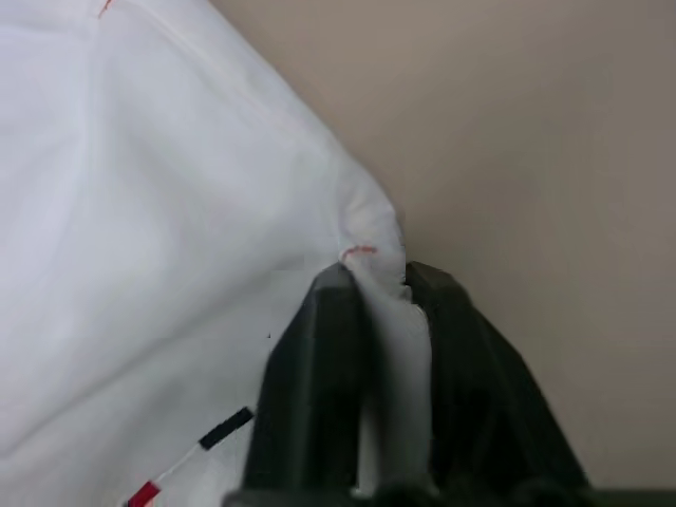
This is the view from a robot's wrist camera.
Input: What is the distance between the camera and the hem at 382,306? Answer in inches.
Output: 3.0
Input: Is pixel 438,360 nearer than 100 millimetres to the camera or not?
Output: Yep.
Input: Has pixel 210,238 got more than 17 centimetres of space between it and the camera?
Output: Nope.
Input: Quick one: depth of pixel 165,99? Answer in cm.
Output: 9.6
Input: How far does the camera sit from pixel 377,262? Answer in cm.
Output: 8.7
